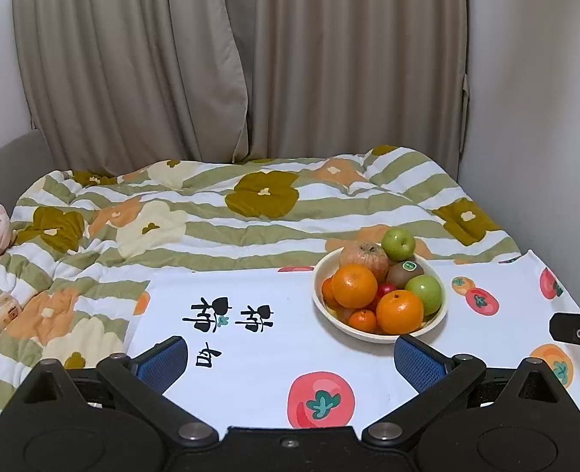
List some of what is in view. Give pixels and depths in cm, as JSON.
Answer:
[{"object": "striped floral quilt", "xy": [208, 216], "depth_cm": 102.1}, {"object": "cream bowl", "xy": [381, 336], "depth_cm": 35.4}, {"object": "white tablecloth", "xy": [251, 354], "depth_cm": 38.2}, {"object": "reddish apple", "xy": [364, 255], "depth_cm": 43.4}, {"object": "kiwi", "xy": [404, 272], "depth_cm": 43.7}]

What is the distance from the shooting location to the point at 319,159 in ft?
4.700

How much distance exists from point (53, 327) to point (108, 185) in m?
0.863

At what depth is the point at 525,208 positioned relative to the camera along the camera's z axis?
969 mm

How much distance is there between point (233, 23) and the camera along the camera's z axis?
1.108 meters

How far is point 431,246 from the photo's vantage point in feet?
2.730

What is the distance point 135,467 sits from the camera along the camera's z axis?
4.2 centimetres

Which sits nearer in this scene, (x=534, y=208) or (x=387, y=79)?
(x=534, y=208)

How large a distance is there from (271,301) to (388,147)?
3.371ft

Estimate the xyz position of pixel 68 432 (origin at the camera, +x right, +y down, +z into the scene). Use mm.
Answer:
(-48, 41, 47)

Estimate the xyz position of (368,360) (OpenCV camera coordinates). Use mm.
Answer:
(97, 151, 365)

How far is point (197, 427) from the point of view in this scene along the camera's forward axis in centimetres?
5.9

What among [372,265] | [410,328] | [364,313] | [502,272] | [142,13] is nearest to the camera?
[410,328]

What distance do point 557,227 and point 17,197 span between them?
2073 millimetres

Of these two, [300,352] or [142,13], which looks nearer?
[300,352]

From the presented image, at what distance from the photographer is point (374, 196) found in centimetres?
100.8

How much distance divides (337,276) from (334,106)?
3.813 feet

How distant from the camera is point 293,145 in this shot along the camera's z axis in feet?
4.734
